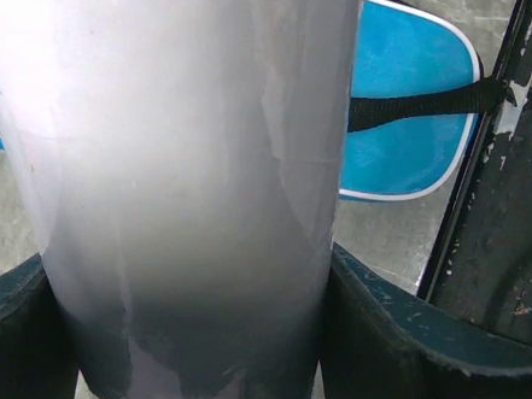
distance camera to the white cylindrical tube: 59 mm.
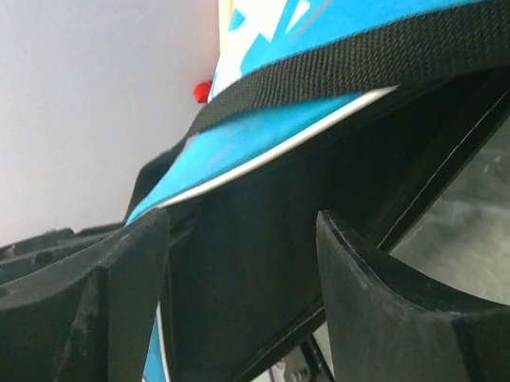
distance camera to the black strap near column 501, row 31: 97 mm.
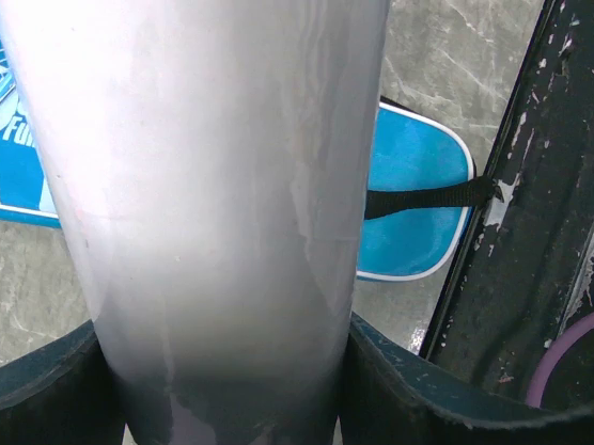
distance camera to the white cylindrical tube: 58 mm.
